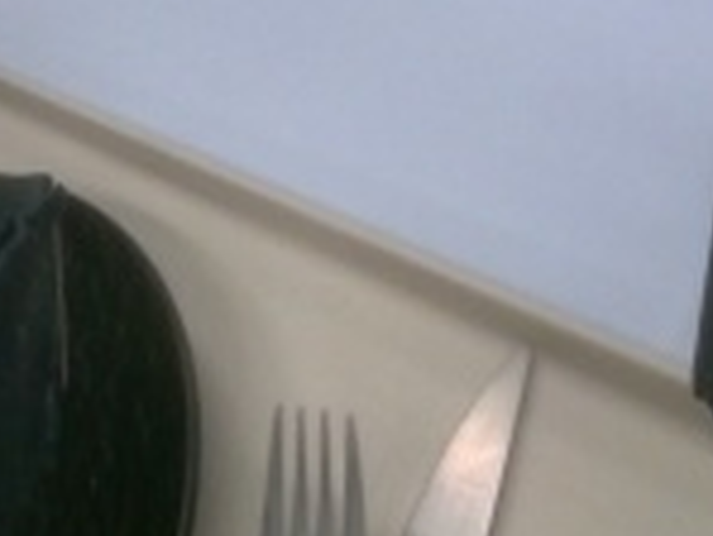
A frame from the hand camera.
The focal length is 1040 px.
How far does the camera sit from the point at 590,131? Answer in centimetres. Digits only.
26.7
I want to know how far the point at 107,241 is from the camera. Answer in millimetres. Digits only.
254
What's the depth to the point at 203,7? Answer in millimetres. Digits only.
341
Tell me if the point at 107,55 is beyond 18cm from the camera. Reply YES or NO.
YES
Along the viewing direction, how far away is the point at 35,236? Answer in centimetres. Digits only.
9.0
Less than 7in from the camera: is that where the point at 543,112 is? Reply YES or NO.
NO
